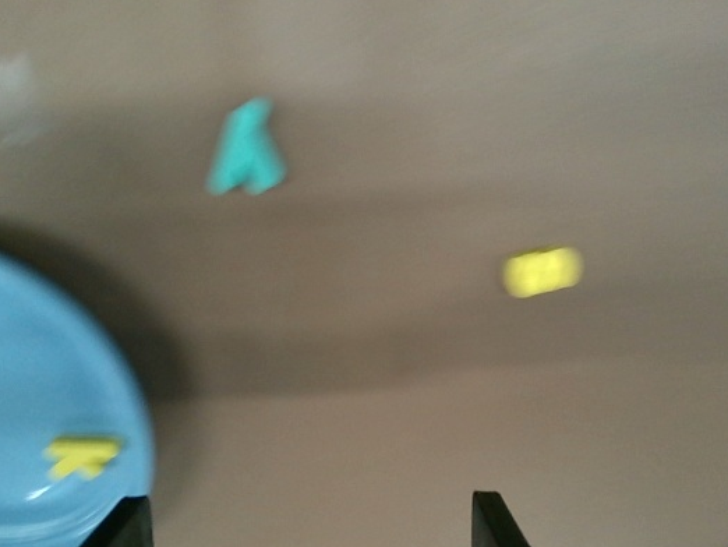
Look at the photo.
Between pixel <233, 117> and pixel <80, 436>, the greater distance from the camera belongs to pixel <80, 436>.
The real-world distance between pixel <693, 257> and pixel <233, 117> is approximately 8.0 inches.
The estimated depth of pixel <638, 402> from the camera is 10.4 inches.
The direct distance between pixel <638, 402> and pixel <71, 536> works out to 11.7 inches.
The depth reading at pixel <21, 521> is 10.8 inches.
